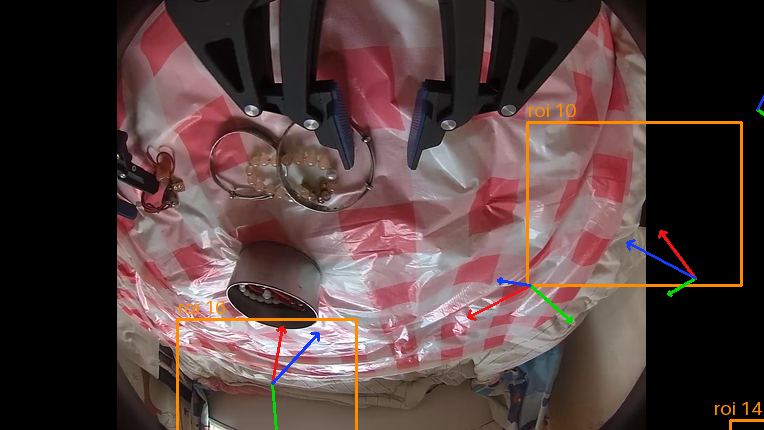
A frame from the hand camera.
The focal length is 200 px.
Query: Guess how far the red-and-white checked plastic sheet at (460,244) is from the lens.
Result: 17.7 cm
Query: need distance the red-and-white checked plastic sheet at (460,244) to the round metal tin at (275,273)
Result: 16.5 cm
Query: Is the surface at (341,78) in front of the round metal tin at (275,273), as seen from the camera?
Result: Yes
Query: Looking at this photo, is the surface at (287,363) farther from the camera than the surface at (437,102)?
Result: Yes
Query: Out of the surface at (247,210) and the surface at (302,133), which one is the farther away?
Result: The surface at (247,210)
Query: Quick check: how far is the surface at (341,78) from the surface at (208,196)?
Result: 14.1 cm
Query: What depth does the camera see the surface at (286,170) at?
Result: 12.5 cm
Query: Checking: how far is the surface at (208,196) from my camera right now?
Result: 12.3 cm
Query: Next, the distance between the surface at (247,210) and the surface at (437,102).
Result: 15.6 cm
